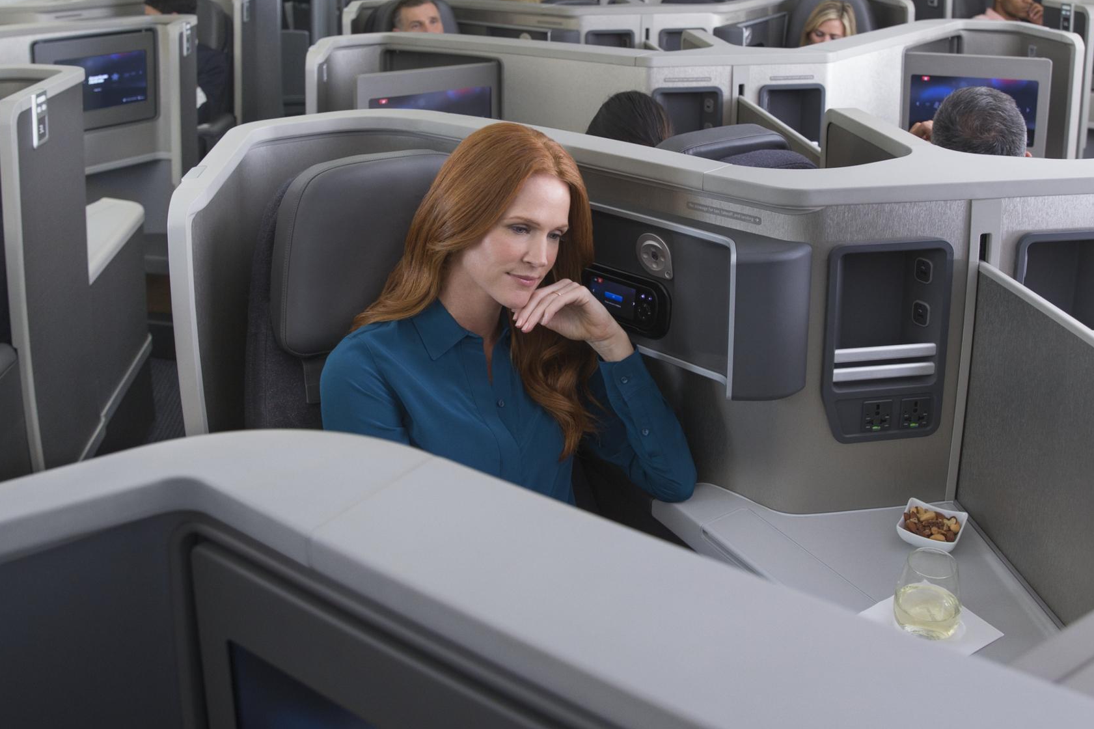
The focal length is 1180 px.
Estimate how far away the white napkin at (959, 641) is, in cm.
145.2
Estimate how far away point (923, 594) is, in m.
1.463
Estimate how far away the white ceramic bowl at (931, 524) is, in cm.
163.3
